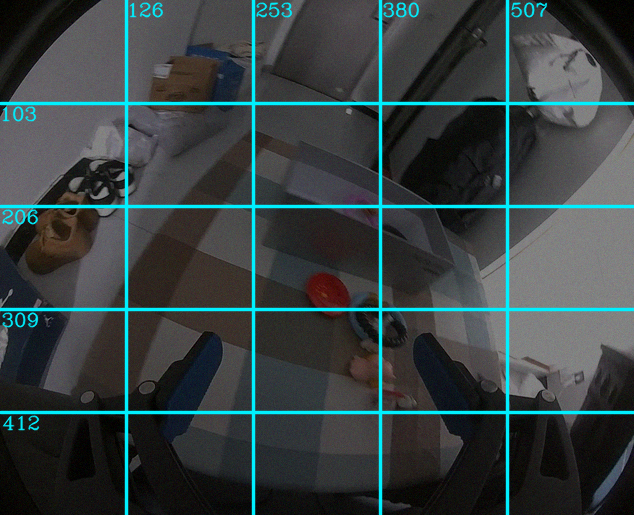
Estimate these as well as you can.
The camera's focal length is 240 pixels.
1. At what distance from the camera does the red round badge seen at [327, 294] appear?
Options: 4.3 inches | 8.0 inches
8.0 inches
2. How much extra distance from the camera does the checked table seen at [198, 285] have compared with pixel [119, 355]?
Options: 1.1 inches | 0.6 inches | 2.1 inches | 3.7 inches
2.1 inches
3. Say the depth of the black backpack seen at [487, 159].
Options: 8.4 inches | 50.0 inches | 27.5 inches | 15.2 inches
15.2 inches
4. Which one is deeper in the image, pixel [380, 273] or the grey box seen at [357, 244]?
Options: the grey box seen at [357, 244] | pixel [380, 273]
pixel [380, 273]
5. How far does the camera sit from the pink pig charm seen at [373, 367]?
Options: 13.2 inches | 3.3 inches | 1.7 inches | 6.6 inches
6.6 inches
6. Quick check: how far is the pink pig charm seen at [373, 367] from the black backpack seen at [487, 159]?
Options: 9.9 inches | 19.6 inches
19.6 inches
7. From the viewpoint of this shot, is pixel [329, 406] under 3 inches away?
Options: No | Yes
No
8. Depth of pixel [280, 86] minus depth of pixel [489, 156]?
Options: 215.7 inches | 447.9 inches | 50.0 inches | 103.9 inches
50.0 inches
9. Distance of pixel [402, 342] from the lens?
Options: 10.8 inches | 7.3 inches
7.3 inches
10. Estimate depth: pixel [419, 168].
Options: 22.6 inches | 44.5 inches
22.6 inches
